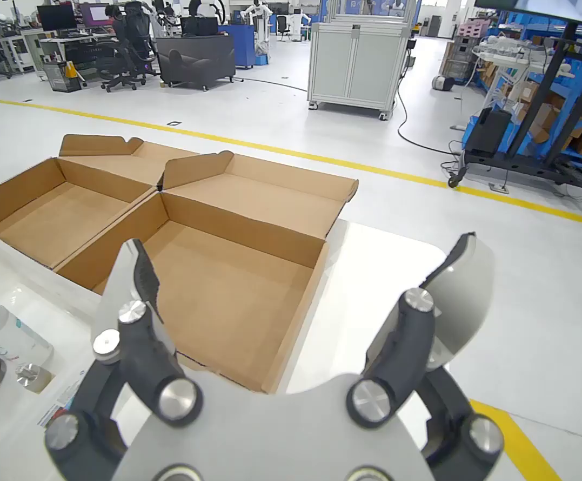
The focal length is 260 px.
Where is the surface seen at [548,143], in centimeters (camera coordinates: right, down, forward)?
(171.0, -63.7, 155.9)

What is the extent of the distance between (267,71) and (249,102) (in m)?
1.577

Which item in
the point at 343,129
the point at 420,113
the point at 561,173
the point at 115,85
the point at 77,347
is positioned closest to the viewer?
the point at 77,347

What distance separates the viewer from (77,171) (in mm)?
543

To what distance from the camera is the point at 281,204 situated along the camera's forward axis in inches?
19.36

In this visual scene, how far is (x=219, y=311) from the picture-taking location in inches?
14.65

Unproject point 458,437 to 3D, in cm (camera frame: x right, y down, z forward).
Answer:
(4.3, 5.1, 6.6)

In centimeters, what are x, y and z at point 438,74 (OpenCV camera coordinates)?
(220.4, -247.2, 356.3)

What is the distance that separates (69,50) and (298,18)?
407.9 centimetres

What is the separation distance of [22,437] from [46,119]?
3.370m

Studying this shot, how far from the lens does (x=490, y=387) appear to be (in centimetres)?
81.4

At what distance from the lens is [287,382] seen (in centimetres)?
30.9

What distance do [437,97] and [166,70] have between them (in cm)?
343.4

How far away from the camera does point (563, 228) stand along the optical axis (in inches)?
53.57

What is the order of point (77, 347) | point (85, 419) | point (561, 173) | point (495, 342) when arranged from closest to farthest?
1. point (85, 419)
2. point (77, 347)
3. point (495, 342)
4. point (561, 173)

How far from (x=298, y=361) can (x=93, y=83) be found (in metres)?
4.828

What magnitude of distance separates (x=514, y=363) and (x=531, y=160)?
1.434m

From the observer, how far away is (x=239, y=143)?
2035 millimetres

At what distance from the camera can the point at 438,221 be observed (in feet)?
4.544

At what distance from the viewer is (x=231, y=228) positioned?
0.448 m

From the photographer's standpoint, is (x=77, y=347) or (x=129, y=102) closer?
(x=77, y=347)

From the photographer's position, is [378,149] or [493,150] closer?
[493,150]

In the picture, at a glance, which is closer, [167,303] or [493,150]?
[167,303]
